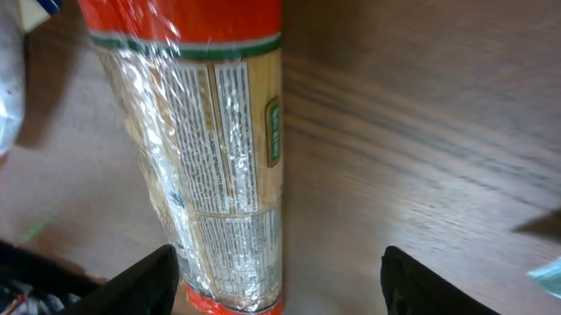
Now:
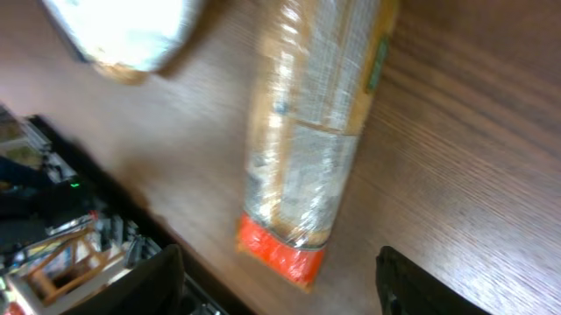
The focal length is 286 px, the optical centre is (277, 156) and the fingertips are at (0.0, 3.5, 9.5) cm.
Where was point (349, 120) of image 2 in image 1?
[260, 199]
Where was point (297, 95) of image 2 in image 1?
[190, 189]
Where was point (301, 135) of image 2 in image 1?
[209, 225]
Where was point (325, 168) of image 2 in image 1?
[250, 248]
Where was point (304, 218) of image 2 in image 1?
[247, 291]
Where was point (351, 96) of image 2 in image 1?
[254, 178]
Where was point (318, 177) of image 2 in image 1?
[246, 257]
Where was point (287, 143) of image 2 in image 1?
[199, 234]
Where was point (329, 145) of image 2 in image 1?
[246, 228]
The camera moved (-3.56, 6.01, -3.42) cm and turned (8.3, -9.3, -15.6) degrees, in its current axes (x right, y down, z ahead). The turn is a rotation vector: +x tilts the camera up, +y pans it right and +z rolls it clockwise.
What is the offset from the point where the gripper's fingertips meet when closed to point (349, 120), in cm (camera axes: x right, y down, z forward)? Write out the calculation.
In image 1: (260, 199)
Lens distortion: small
With the camera's turn undone = (260, 199) rotated by (-8.3, 9.3, 15.6) degrees = (289, 242)
Parallax in y = 242 - 120 = 122 px
Pixels from centre = 242 - 156 = 86 px
Depth = (focal length · move down - pixels from centre · move ahead) / parallax = (286 · 6.01 - 86 · (-3.42)) / 122 = (1718.86 - (-294.12)) / 122 = 2012.98 / 122 = 16.5 cm
Right of the camera = (x - centre x) · depth / focal length = (349 - 277) · 16.5 / 286 = 4.2 cm
Down from the camera = (y - centre y) · depth / focal length = (120 - 156) · 16.5 / 286 = -2.1 cm
From the fingertips = (right, down, depth) - fingertips = (4.2, -2.1, 16.5) - (0.0, 3.5, 9.5) = (4.2, -5.6, 7.0) cm
Would closing now pinch that exact spot? no
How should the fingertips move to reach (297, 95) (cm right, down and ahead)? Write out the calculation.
In image 1: (190, 189)
Lens distortion: small
With the camera's turn undone = (190, 189) rotated by (-8.3, 9.3, 15.6) degrees = (226, 211)
Parallax in y = 211 - 95 = 116 px
Pixels from centre = 211 - 156 = 55 px
Depth = (focal length · move down - pixels from centre · move ahead) / parallax = (286 · 6.01 - 55 · (-3.42)) / 116 = (1718.86 - (-188.1)) / 116 = 1906.96 / 116 = 16.4 cm
Right of the camera = (x - centre x) · depth / focal length = (297 - 277) · 16.4 / 286 = 1.1 cm
Down from the camera = (y - centre y) · depth / focal length = (95 - 156) · 16.4 / 286 = -3.5 cm
From the fingertips = (right, down, depth) - fingertips = (1.1, -3.5, 16.4) - (0.0, 3.5, 9.5) = (1.1, -7.0, 6.9) cm
Would closing now pinch that exact spot? no
